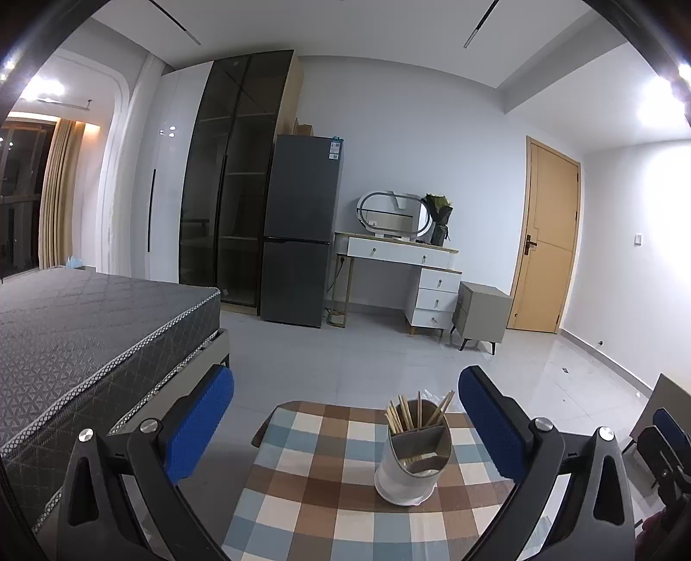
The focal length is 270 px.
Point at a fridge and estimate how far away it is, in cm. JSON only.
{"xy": [305, 168], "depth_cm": 169.1}
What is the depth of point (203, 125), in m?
1.69
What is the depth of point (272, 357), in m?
1.50
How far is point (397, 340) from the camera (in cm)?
198.4
